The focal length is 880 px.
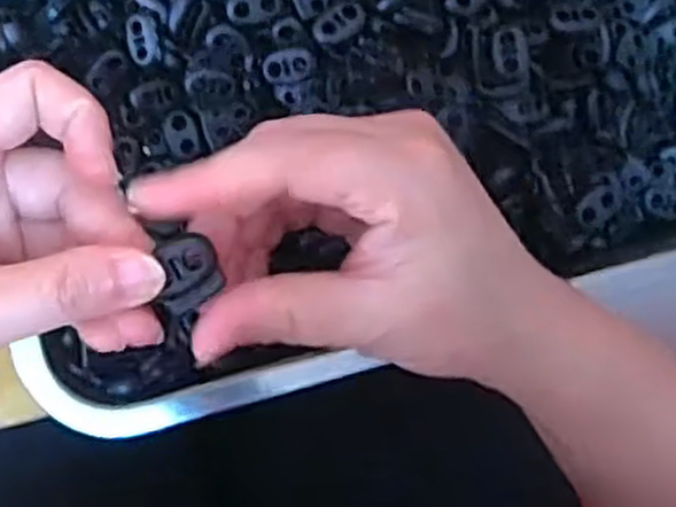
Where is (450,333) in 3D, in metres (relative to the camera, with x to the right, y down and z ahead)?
(0.031, 0.022, 0.264)

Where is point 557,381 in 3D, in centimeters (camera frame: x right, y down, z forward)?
(6.5, 3.8, 29.1)

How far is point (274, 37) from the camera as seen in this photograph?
1.108 ft

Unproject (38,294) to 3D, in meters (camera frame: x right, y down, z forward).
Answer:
(-0.077, 0.011, 0.223)

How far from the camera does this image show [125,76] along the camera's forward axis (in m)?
0.336

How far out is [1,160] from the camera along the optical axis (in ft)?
0.794

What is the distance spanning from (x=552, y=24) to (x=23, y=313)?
24.2cm

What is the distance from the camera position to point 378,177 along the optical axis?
0.237 meters

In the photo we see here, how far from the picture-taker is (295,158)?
235mm

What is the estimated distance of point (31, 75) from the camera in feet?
0.771

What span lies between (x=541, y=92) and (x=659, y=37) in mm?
74

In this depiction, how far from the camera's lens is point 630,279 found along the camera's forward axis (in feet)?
3.661

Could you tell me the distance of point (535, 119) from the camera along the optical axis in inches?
14.49

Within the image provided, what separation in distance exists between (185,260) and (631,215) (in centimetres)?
23.1

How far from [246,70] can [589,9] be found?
143 mm

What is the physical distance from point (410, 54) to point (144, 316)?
15.8 centimetres

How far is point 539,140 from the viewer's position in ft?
1.220
